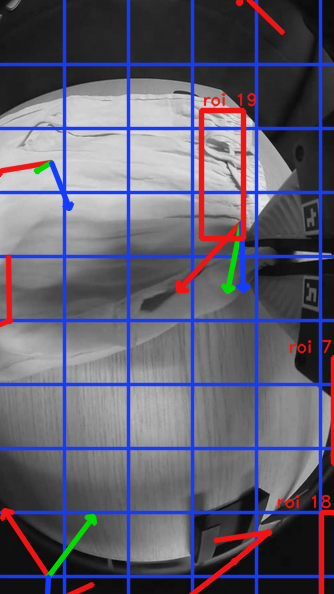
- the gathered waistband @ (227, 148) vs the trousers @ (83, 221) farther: gathered waistband
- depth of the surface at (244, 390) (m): 0.113
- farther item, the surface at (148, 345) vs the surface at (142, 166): surface at (142, 166)
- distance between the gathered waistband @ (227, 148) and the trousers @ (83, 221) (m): 0.179
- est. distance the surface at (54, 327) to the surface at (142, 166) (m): 0.148
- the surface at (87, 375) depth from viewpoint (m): 0.102
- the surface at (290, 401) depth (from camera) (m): 0.112
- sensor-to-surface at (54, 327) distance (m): 0.100
